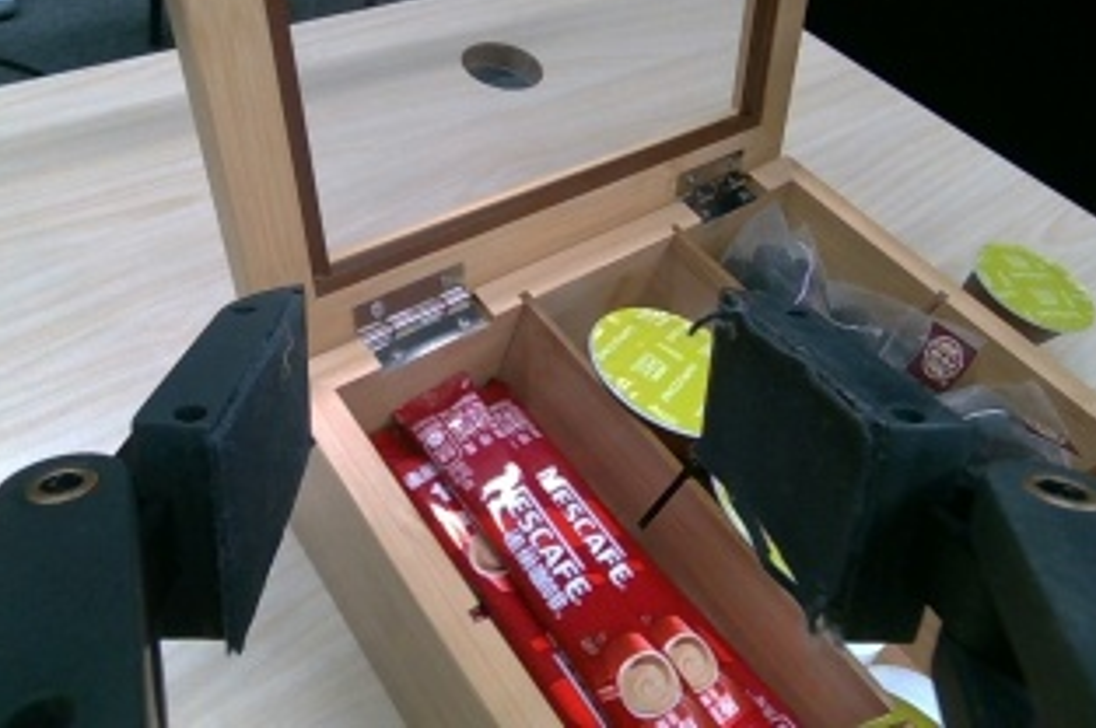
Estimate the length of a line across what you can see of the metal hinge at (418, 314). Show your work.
Real size ≈ 2.0 cm
Edges: (406, 285), (434, 349)
Apparent size = √((434 - 406)² + (349 - 285)²) = 70 px
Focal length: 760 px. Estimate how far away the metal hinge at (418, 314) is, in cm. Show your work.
Depth = focal length · real size / apparent size = 760 · 2.0 / 70 = 21.7 cm
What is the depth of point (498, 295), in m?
0.23
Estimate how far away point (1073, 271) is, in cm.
41.2
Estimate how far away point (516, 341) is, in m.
0.24
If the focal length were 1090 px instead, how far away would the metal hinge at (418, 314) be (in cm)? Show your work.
Depth = focal length · real size / apparent size = 1090 · 2.0 / 70 = 31.1 cm
